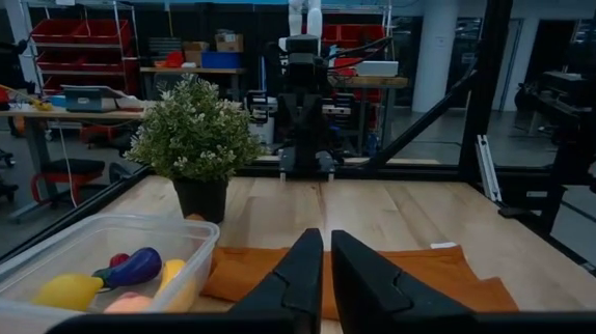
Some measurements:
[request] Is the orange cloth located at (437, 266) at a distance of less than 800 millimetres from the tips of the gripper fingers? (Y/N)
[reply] Y
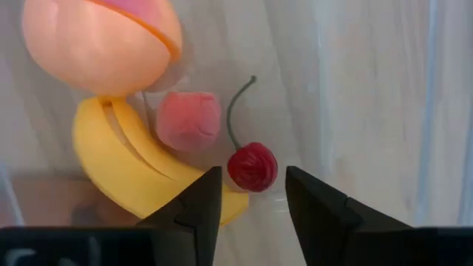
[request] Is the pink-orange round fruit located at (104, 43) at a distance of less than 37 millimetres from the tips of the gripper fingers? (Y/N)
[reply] N
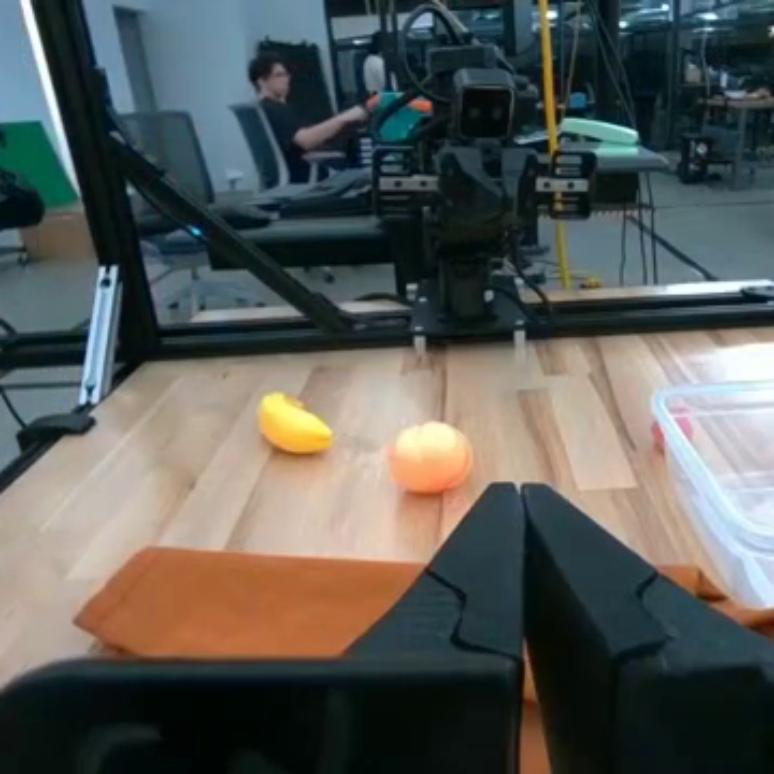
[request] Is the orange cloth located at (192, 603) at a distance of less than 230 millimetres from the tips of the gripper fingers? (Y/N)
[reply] N
